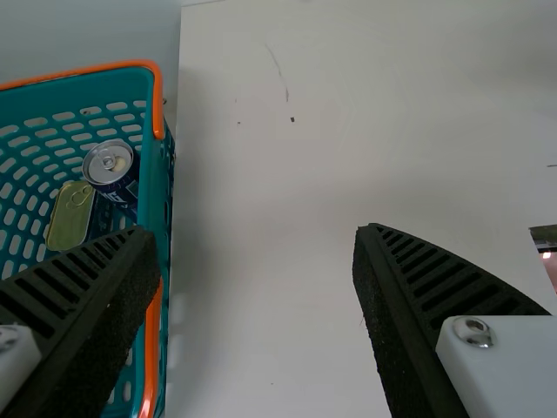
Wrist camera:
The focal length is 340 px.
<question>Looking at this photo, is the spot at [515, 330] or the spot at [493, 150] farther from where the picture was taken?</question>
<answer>spot at [493, 150]</answer>
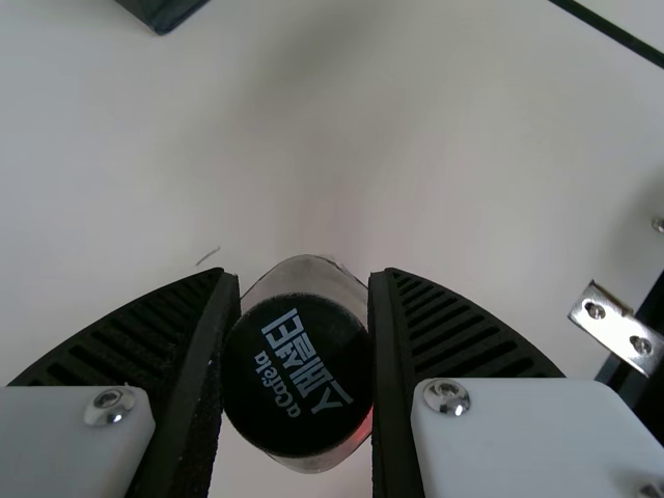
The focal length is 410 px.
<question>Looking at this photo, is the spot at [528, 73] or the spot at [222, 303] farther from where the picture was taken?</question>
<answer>spot at [528, 73]</answer>
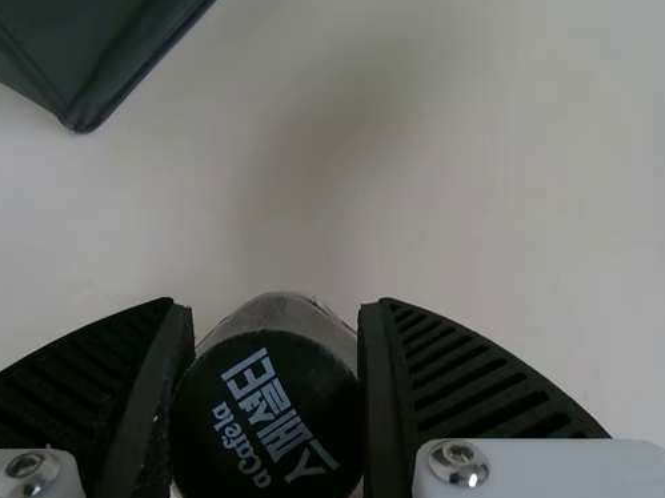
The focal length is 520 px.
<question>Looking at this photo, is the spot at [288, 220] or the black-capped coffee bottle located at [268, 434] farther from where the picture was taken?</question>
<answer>spot at [288, 220]</answer>
